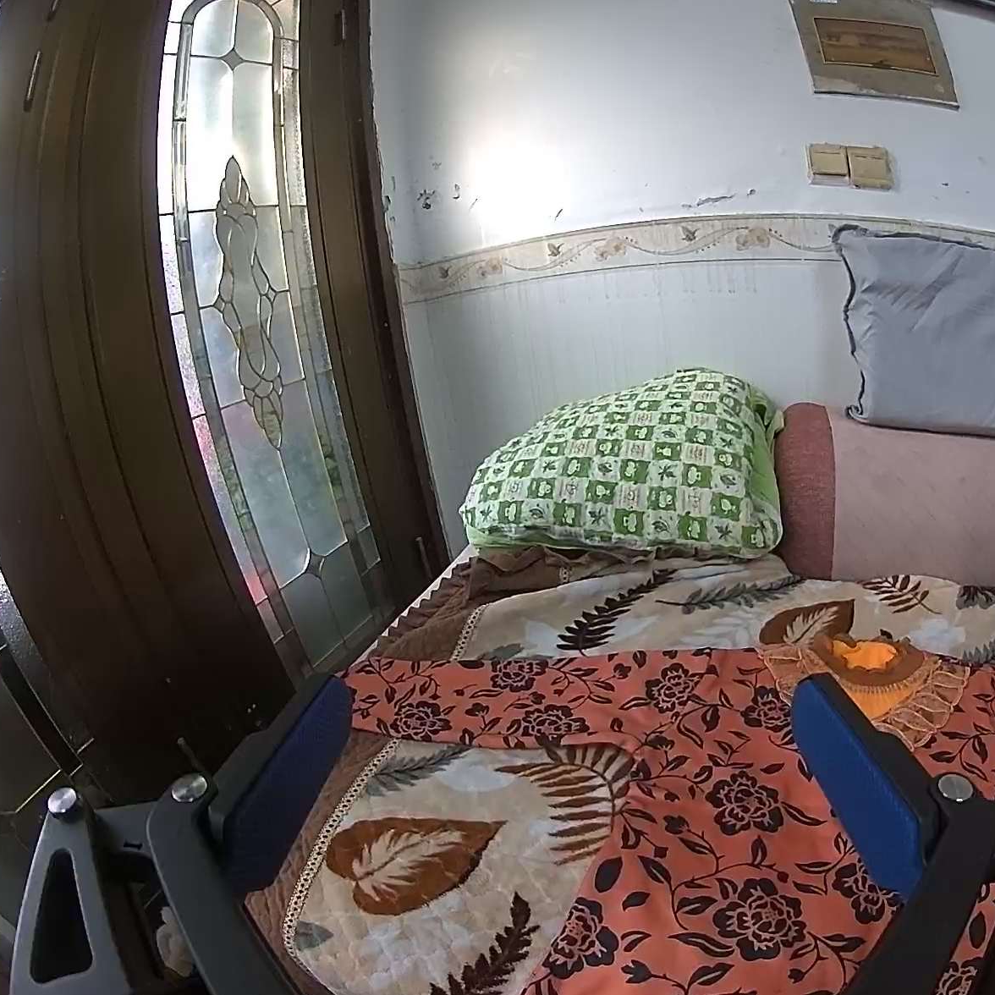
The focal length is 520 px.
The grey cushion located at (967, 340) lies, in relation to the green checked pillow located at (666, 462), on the right side of it in the image.
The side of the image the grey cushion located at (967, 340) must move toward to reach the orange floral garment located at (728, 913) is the left.
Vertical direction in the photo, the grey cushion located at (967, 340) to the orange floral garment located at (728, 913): down.
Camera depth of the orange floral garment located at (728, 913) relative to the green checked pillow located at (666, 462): closer.
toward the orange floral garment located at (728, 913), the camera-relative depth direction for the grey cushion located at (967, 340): closer
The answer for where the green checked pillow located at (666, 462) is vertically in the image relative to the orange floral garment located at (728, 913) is up.
